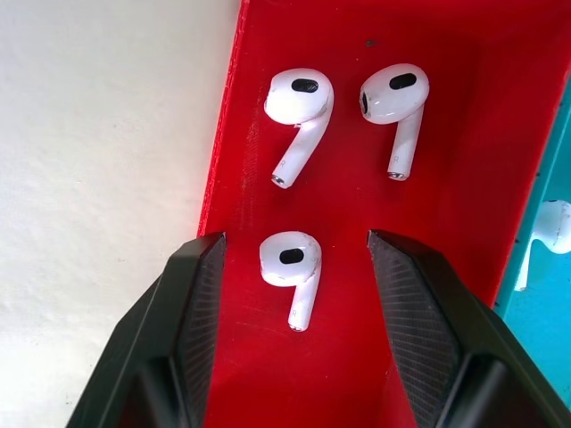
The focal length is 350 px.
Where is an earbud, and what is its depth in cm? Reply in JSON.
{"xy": [395, 93], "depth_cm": 10.2}
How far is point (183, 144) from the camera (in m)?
0.114
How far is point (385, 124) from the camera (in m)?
0.118
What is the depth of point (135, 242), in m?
0.117
